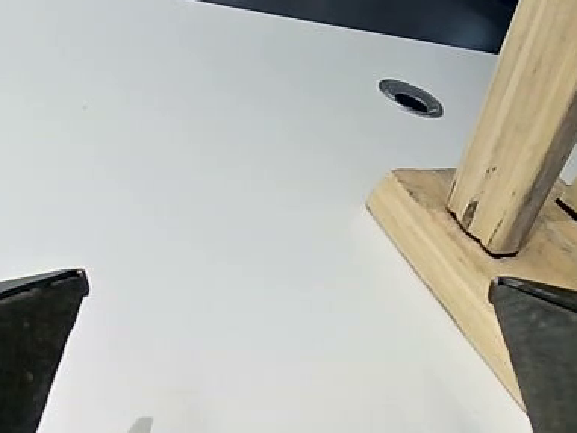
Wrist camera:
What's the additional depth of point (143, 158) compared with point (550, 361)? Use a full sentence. The offset in depth of point (143, 158) relative to point (550, 361) is 15.1 centimetres.
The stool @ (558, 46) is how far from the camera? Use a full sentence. From where the picture was taken, the stool @ (558, 46) is about 18.0 centimetres away.
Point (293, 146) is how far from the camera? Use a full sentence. Relative to the camera, point (293, 146) sits at a depth of 27.7 centimetres.
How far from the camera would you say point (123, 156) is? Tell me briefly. The scene depth at point (123, 156) is 22.1 centimetres.
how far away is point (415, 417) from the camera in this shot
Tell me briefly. In camera coordinates, point (415, 417) has a depth of 15.8 centimetres.
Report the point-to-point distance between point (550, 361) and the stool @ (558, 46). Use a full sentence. Point (550, 361) and the stool @ (558, 46) sit about 15.0 centimetres from each other.
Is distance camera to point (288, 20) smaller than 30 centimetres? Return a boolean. false
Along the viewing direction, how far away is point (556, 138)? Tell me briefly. The image puts point (556, 138) at a depth of 18.5 centimetres.
